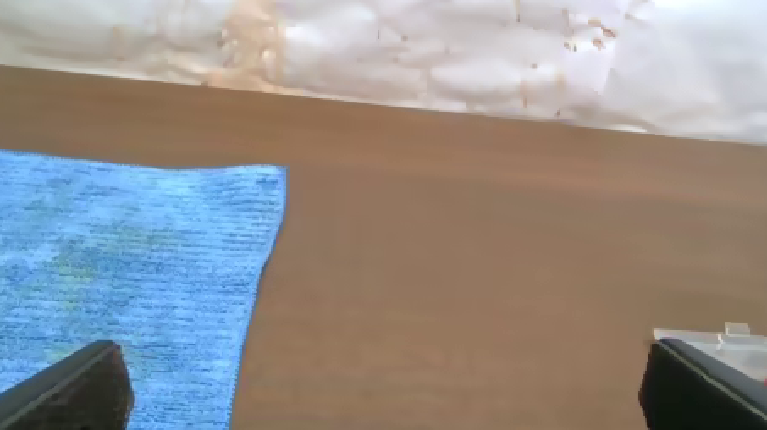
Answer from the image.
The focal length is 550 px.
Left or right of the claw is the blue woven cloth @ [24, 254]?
Left
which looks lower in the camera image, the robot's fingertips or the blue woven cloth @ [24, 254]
The robot's fingertips
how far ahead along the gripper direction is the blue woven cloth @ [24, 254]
20.3 cm
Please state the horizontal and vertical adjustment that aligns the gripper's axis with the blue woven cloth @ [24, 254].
23.7 cm to the left, 13.0 cm down
